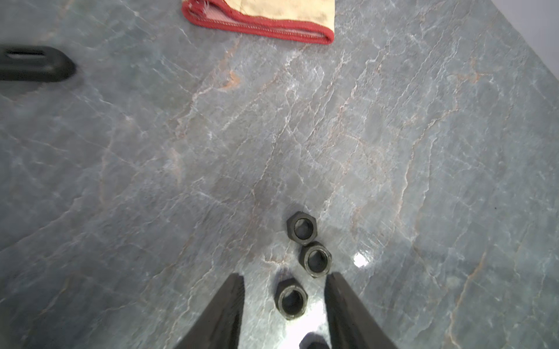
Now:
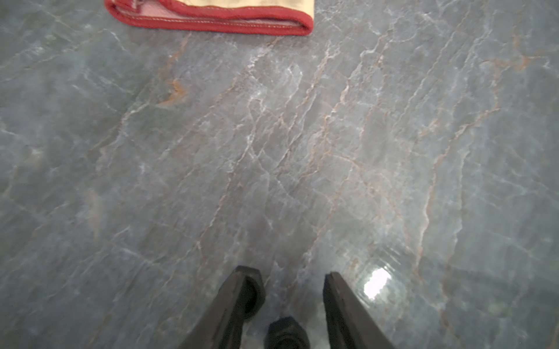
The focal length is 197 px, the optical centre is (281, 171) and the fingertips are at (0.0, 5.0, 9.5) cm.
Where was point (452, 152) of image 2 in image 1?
[425, 138]
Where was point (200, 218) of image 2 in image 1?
[253, 173]
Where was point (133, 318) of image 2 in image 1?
[209, 239]
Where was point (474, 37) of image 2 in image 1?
[445, 56]
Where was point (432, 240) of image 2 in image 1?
[409, 196]
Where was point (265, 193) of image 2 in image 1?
[298, 158]
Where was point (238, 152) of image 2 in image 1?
[278, 128]
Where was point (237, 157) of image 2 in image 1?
[278, 131]
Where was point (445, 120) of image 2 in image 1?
[422, 115]
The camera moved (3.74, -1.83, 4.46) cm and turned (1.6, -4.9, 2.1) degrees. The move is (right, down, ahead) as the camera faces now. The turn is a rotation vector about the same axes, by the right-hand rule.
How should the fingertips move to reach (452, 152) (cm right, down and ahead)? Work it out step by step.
Match in image 1: (425, 138)
Lens distortion: small, but non-square pixels can throw off triangulation
Estimated depth ≈ 13.2 cm
Right of the camera = (x - centre x) * depth / focal length = (452 - 281) * 13.2 / 197 = 11.5 cm
Down from the camera = (y - centre y) * depth / focal length = (152 - 171) * 13.2 / 197 = -1.3 cm
From the fingertips = (right, down, depth) - fingertips = (11.5, -1.3, 13.2) - (0.0, 5.0, 9.5) = (11.5, -6.3, 3.7) cm
If I closed now, would that point be between the fingertips? no
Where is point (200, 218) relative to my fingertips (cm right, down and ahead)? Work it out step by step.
Match in image 1: (253, 173)
Lens distortion: small
Without the rotation = (253, 173) rotated by (-1.6, 4.9, -2.1) degrees = (270, 179)
Parallax in x = 270 - 200 = 70 px
Pixels from centre = 270 - 281 = -11 px
Depth = (focal length * move right - pixels from centre * move ahead) / parallax = (197 * 3.74 - (-11) * 4.46) / 70 = (736.78 - (-49.06)) / 70 = 785.84 / 70 = 11.2 cm
Right of the camera ≈ -4.6 cm
Down from the camera ≈ 2.5 cm
From the fingertips = (right, down, depth) - fingertips = (-4.6, 2.5, 11.2) - (0.0, 5.0, 9.5) = (-4.6, -2.5, 1.7) cm
If I closed now, would that point be between the fingertips? no
